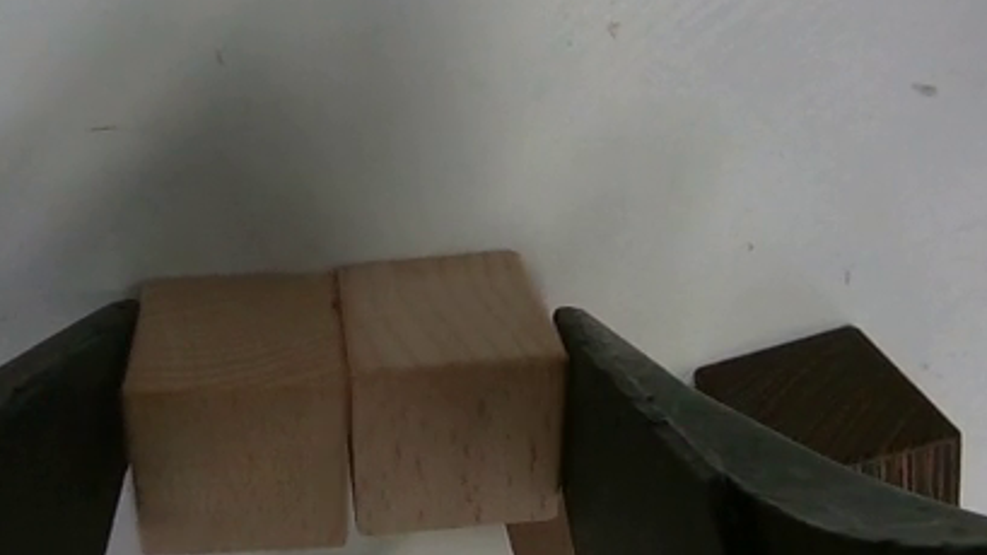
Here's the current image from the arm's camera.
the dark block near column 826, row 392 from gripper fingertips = 8.0 centimetres
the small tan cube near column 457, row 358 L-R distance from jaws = 1.6 centimetres right
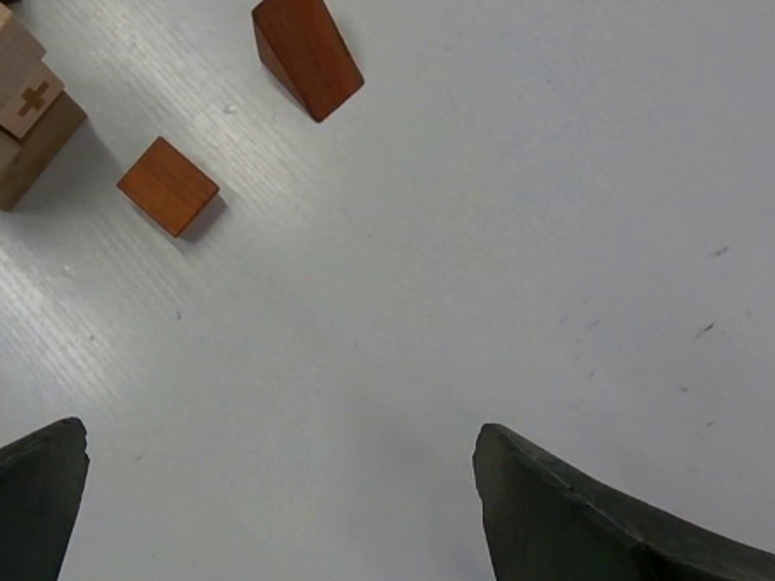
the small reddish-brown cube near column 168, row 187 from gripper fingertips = 18.1 centimetres
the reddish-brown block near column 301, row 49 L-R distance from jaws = 0.3 centimetres right
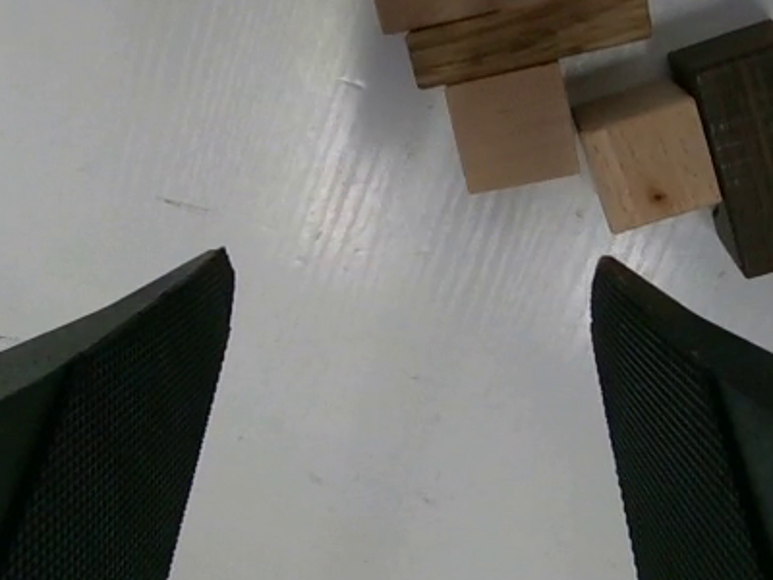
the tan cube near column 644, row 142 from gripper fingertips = 7.5 centimetres
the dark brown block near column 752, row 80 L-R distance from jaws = 8.2 centimetres right
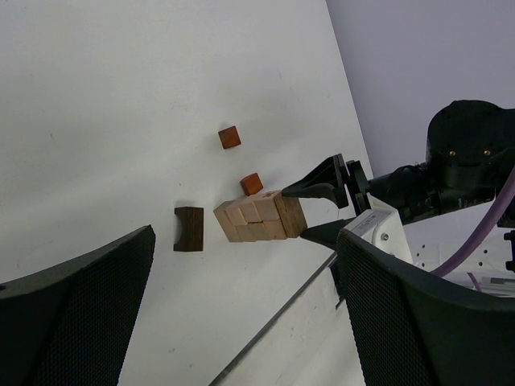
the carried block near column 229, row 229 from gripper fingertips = 33.9 centimetres
